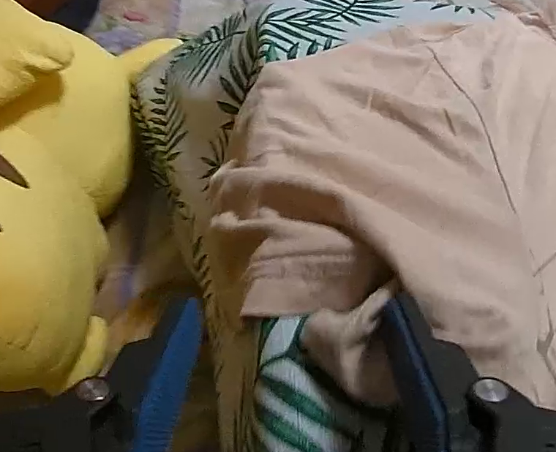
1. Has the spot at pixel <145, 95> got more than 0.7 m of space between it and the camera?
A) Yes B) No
B
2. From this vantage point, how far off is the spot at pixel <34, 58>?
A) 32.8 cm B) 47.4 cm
A
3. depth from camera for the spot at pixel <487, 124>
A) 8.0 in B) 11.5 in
A
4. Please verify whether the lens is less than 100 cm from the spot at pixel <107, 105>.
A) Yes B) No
A
